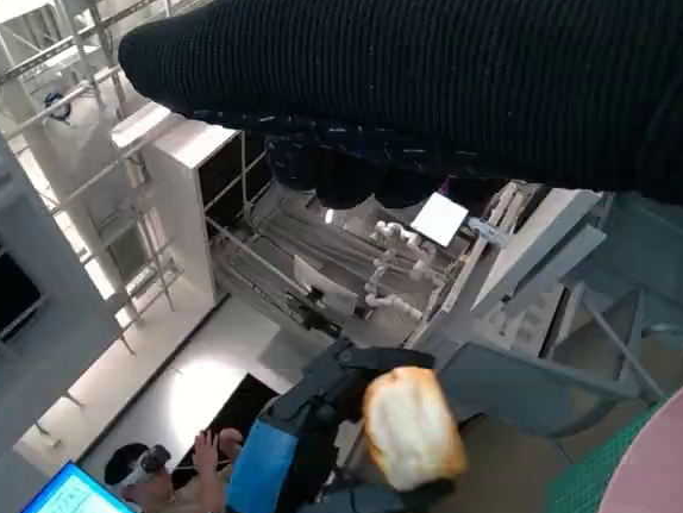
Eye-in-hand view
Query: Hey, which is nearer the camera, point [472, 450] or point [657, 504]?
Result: point [657, 504]
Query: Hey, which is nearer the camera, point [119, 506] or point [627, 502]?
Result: point [627, 502]
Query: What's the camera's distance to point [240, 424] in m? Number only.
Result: 3.88
